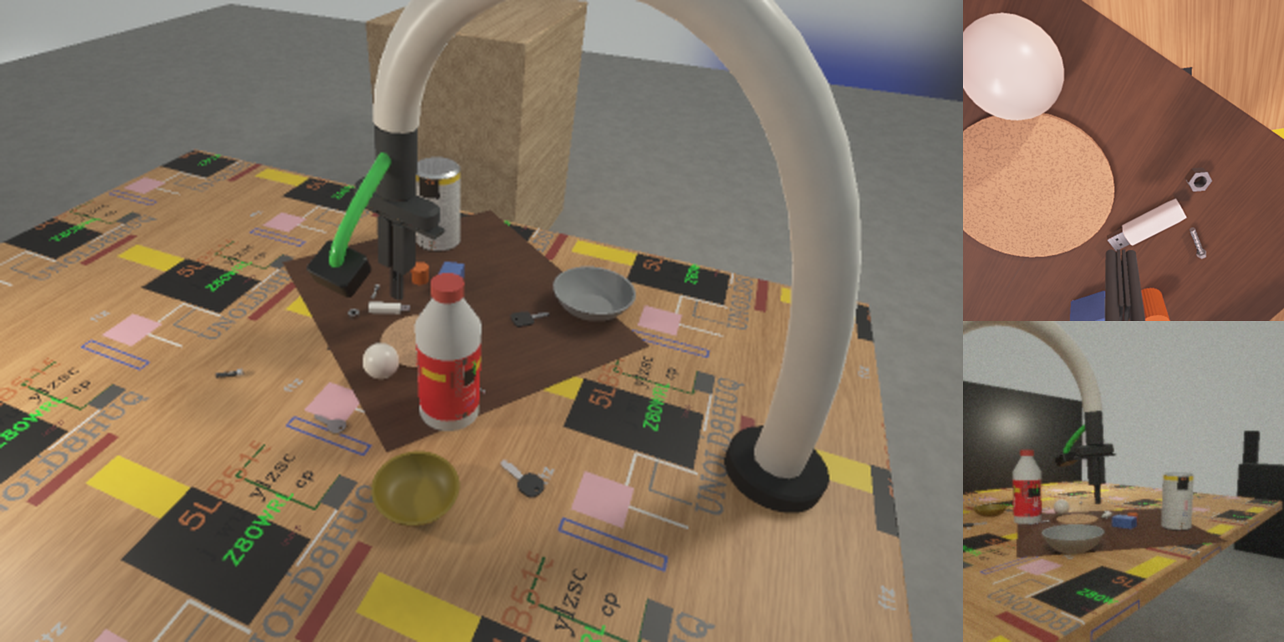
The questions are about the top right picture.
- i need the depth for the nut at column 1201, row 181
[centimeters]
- 15.3 cm
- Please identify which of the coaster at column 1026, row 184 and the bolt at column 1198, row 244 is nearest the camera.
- the coaster
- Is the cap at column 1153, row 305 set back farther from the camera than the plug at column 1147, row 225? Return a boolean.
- true
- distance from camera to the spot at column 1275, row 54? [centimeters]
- 13.0 cm
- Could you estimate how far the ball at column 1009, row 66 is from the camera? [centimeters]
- 7.8 cm
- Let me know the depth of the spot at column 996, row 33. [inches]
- 3.0 in
